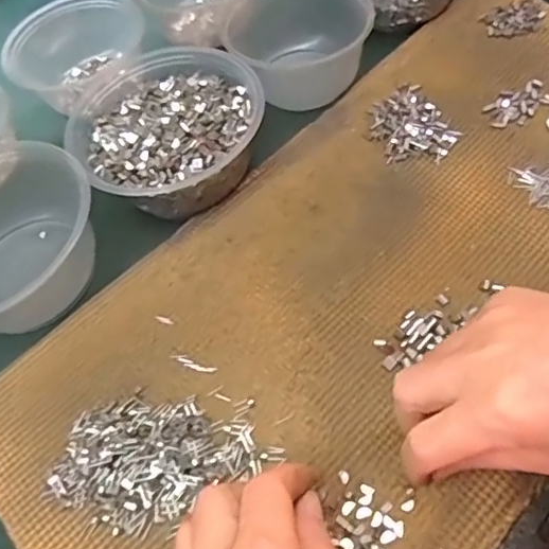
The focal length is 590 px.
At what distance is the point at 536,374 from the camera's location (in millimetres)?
242

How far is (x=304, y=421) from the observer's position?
0.334 meters

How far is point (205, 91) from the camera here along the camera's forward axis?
415 mm

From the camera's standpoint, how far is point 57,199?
44.4 centimetres

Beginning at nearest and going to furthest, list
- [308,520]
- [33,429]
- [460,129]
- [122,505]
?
[308,520] → [122,505] → [33,429] → [460,129]

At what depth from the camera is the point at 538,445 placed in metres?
0.248

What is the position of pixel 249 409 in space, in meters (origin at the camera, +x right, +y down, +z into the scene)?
(-0.014, 0.075, 0.341)

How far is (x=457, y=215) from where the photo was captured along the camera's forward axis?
1.245ft

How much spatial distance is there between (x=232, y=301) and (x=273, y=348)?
4.3cm

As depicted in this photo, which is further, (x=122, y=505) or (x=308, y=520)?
(x=122, y=505)

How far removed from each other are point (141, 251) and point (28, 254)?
79 mm

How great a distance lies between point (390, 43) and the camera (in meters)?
0.488

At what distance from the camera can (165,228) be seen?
438 mm

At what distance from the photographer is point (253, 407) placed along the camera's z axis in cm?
34.2

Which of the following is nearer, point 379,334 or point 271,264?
point 379,334

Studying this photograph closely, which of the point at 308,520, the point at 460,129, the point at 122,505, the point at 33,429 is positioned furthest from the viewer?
the point at 460,129

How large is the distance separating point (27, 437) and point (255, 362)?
0.454 ft

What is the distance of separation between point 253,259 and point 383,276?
8.5cm

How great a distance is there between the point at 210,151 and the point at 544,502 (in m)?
0.273

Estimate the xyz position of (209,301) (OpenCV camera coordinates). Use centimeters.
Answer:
(-4.1, 1.7, 38.1)

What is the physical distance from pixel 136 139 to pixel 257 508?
24.9cm

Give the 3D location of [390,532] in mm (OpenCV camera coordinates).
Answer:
(56, 124, 297)

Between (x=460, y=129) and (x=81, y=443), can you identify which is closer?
(x=81, y=443)
